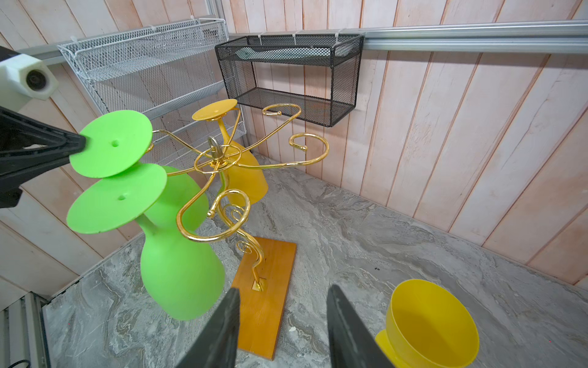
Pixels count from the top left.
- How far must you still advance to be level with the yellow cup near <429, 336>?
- 9.9 centimetres
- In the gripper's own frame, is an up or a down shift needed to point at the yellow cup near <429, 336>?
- down
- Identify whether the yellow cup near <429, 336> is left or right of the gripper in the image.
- right
